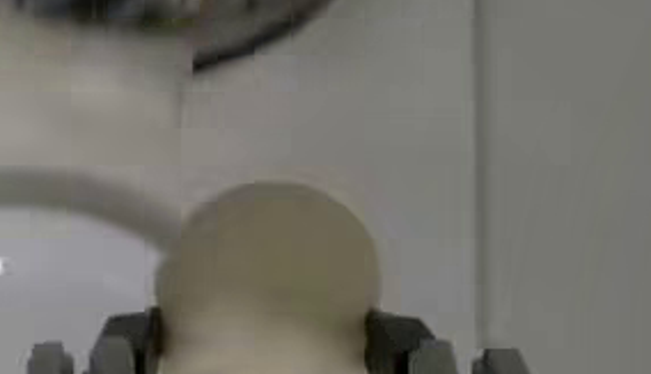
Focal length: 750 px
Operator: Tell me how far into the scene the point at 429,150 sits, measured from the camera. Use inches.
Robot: 22.6 in
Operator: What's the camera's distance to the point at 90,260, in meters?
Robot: 0.463 m
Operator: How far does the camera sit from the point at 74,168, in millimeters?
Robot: 471 mm
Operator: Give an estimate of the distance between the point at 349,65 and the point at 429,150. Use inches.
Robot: 3.4 in
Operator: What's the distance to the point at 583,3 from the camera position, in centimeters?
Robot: 64.6 cm
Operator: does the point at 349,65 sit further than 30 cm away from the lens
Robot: yes
